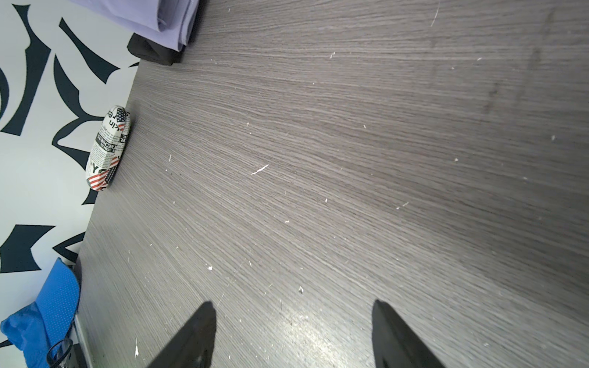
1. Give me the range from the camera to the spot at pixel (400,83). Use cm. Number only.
18.1
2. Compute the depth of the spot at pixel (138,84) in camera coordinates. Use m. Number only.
0.488
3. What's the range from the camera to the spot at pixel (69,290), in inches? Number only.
19.2
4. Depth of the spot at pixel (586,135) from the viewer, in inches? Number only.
4.8
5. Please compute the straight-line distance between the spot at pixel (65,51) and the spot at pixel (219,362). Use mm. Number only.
591
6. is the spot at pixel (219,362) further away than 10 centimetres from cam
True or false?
True.
